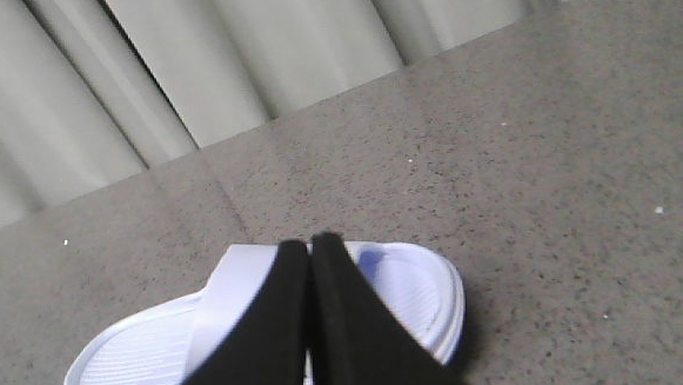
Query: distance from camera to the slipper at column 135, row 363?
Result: 33.9 centimetres
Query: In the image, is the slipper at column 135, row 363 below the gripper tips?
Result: yes
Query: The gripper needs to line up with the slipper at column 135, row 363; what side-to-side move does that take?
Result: 10.1 centimetres to the left
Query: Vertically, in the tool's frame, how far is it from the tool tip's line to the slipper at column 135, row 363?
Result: 18.0 centimetres down
